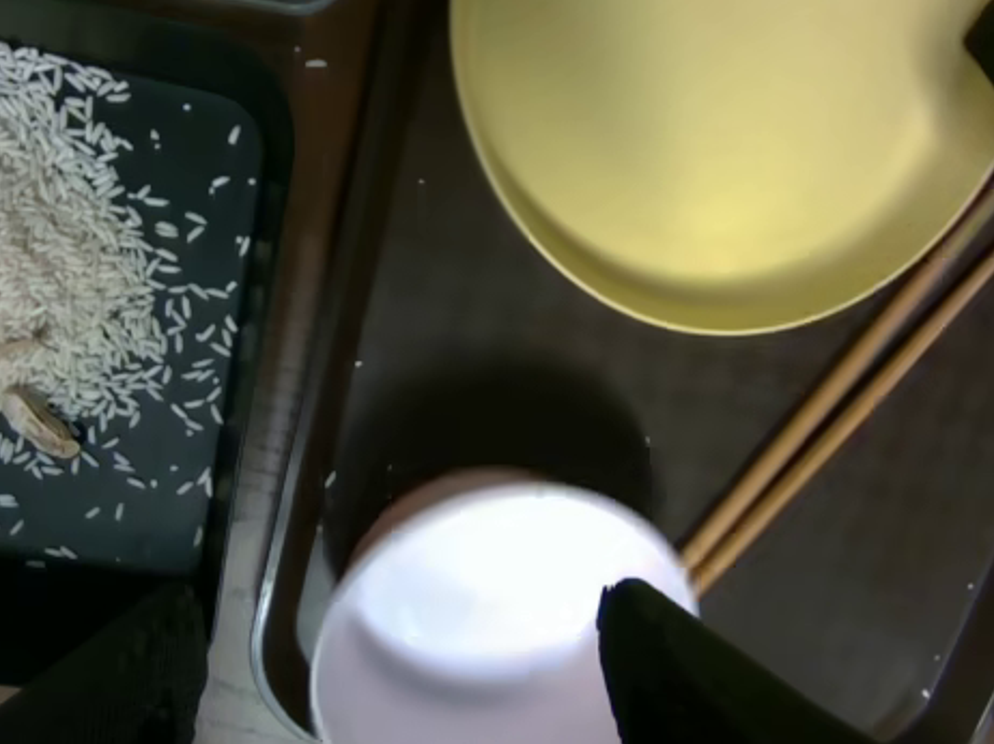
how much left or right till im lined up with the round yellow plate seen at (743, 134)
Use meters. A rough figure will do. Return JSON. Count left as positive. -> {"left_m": -0.11}
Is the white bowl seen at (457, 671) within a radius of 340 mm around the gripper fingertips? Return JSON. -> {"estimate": true}
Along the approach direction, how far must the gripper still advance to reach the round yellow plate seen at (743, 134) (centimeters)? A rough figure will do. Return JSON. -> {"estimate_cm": 17}
